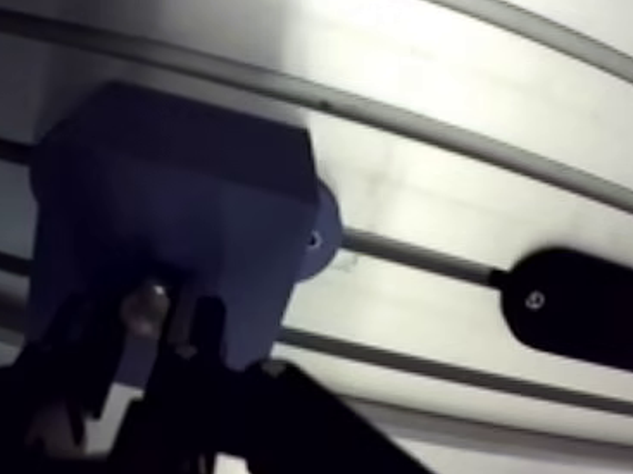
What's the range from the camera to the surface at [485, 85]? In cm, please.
23.1

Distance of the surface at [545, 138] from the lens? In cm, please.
24.1

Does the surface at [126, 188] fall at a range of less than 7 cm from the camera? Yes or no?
no

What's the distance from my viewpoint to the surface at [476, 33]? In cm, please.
22.3

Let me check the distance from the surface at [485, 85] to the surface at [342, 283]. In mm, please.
96

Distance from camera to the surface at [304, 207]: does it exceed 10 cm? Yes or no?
yes

